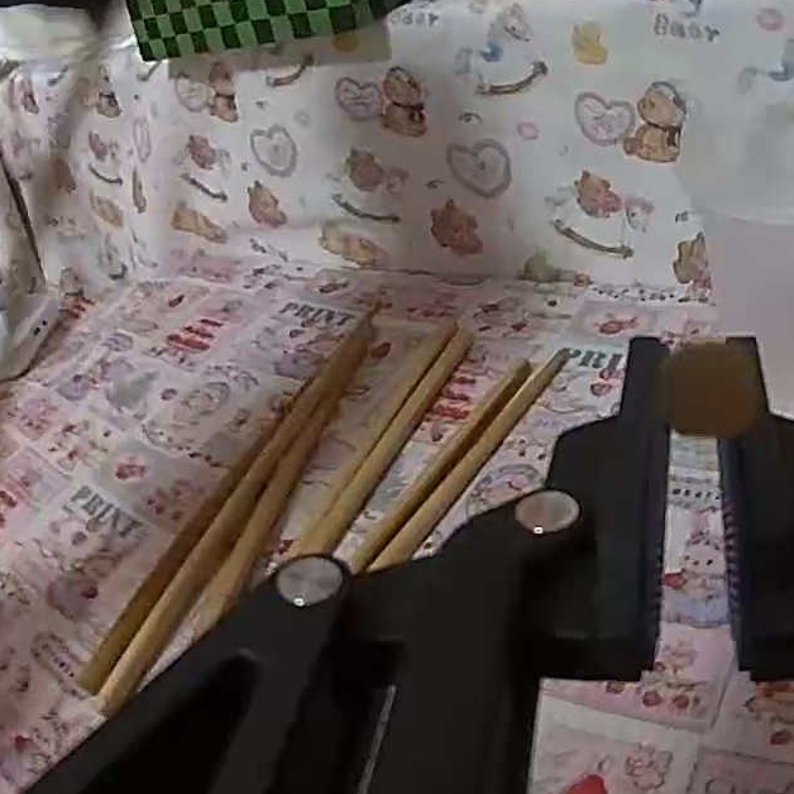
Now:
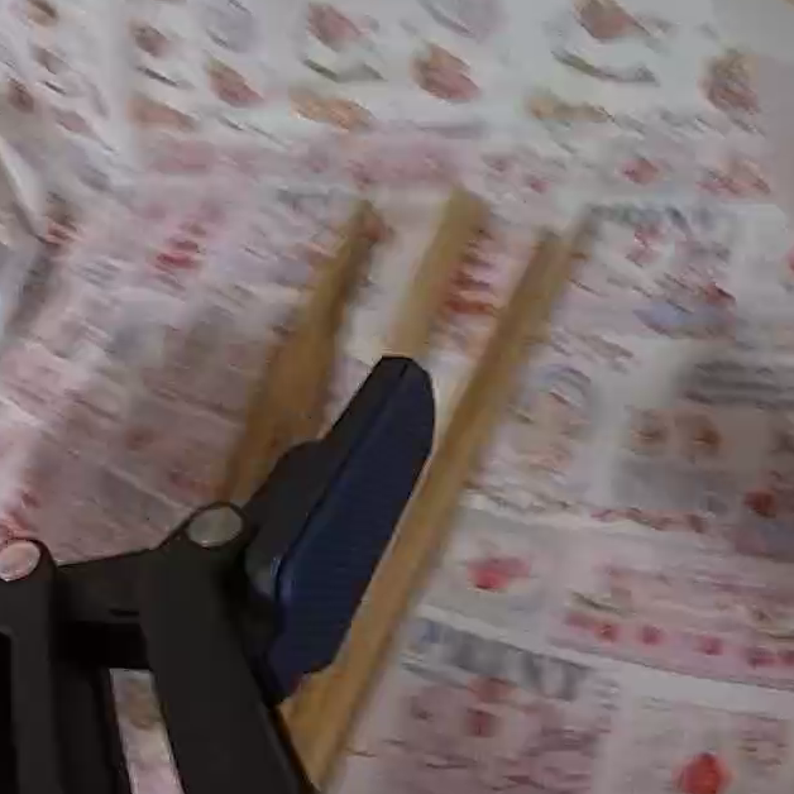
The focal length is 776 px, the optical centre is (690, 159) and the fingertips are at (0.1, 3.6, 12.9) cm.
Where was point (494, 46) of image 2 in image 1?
[502, 209]
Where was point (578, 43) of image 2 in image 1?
[572, 215]
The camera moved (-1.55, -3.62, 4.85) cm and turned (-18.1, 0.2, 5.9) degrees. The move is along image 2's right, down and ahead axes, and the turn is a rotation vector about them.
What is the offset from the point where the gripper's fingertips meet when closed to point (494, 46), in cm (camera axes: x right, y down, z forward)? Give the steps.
Same point in image 1: (502, 209)
Lens distortion: too large to triangulate
Estimated depth ≈ 31.9 cm
Right of the camera ≈ -8.3 cm
Down from the camera ≈ -4.8 cm
From the fingertips = (right, down, depth) - fingertips = (-8.3, -4.8, 31.9) - (0.1, 3.6, 12.9) = (-8.4, -8.4, 19.0) cm
Is that point where the fingertips would close? no
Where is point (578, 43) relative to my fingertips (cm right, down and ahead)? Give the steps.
Same point in image 1: (572, 215)
Lens distortion: small
With the camera's turn undone = (572, 215) rotated by (18.1, -0.2, -5.9) degrees = (560, -21)
Disparity in y = -21 - 43 = -64 px
Pixels from centre = -21 - 159 = -180 px
Depth = (focal length · move down - pixels from centre · move ahead) / disparity = (776 · (-3.62) - (-180) · 4.85) / (-64) = (-2809.12 - (-873)) / (-64) = -1936.12 / (-64) = 30.3 cm
Right of the camera = (x - centre x) · depth / focal length = (578 - 690) · 30.3 / 776 = -4.4 cm
Down from the camera = (y - centre y) · depth / focal length = (43 - 159) · 30.3 / 776 = -4.5 cm
From the fingertips = (right, down, depth) - fingertips = (-4.4, -4.5, 30.3) - (0.1, 3.6, 12.9) = (-4.5, -8.1, 17.4) cm
Is that point where the fingertips would close? no
